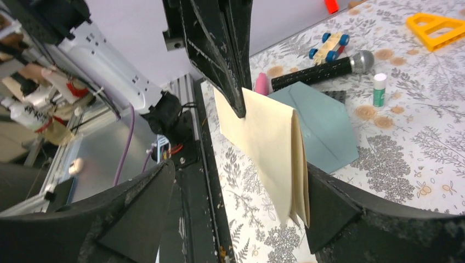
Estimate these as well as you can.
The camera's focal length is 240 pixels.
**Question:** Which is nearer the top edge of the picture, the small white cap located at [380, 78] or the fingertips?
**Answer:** The small white cap located at [380, 78]

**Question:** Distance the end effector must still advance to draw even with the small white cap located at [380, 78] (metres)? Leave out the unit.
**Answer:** 0.261

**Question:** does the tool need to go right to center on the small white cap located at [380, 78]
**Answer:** Yes

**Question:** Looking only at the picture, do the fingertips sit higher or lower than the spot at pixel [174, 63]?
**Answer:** Lower

